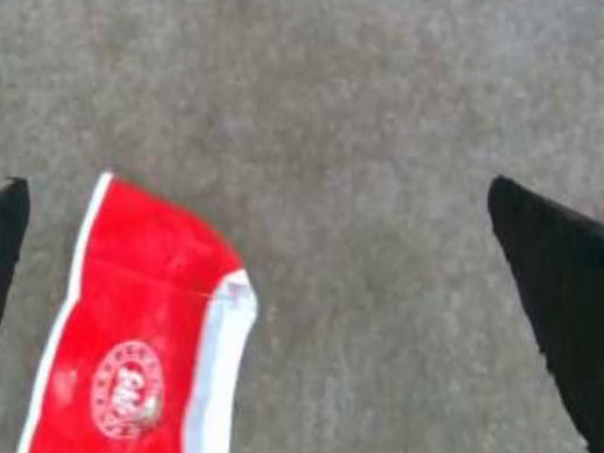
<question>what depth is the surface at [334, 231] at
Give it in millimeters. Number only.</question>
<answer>358</answer>
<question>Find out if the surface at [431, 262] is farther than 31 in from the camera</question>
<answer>No</answer>
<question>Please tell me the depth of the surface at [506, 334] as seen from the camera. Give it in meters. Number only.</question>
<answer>0.369</answer>
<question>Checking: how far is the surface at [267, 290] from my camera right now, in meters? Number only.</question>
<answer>0.338</answer>
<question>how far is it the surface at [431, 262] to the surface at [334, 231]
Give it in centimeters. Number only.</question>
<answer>6.2</answer>
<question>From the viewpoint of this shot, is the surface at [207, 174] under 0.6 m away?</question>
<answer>Yes</answer>
